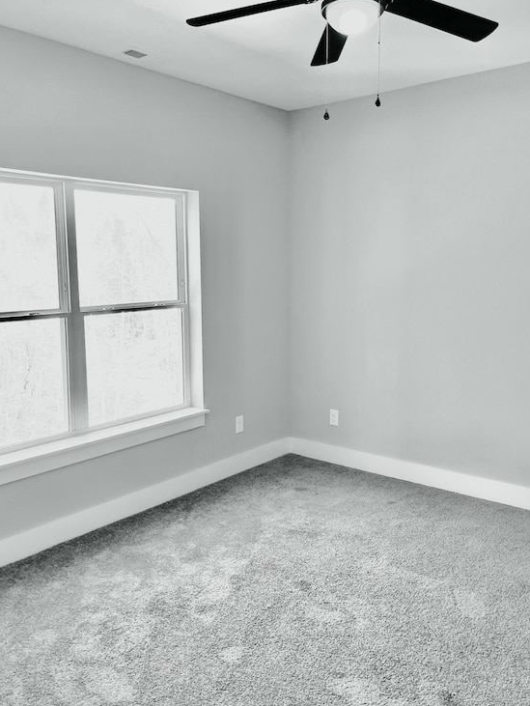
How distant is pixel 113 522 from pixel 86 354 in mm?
926

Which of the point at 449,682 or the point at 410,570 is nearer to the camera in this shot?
the point at 449,682

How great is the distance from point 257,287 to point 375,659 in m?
2.58

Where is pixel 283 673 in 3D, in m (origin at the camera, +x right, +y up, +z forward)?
(0.06, -1.12, 2.17)

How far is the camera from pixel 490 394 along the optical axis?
367cm

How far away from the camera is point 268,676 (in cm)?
216

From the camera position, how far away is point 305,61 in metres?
3.21

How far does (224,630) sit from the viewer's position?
2427 millimetres

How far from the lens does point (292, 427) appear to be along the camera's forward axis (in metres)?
4.64

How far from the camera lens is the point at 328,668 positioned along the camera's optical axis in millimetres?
2196

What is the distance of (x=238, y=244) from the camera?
13.3 ft

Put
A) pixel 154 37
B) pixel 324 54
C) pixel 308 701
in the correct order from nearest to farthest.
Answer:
pixel 308 701 → pixel 324 54 → pixel 154 37

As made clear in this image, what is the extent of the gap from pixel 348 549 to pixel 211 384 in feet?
4.55

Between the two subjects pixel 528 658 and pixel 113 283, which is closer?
pixel 528 658

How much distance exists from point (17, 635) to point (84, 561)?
1.94 ft

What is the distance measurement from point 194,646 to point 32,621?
0.68 metres

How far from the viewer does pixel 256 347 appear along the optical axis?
14.1ft

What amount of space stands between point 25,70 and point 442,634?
9.84 ft

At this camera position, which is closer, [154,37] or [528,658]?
[528,658]

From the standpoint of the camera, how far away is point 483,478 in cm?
376

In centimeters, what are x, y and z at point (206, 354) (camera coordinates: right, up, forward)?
(-37, -1, 391)

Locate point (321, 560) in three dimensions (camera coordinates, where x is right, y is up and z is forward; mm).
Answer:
(274, -998, 2993)

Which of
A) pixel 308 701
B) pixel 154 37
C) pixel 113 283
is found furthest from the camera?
pixel 113 283
